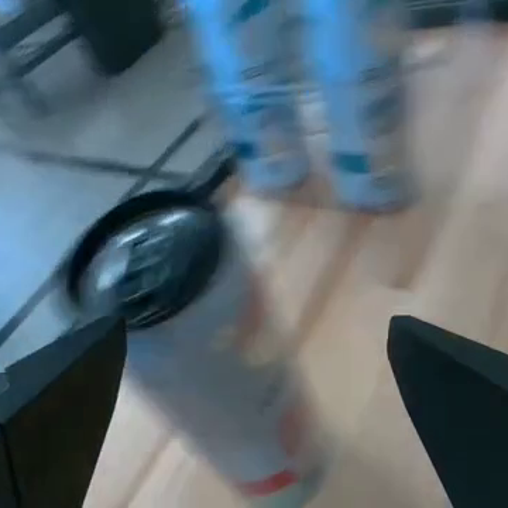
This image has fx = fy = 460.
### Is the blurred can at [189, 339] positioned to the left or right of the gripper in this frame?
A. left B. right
A

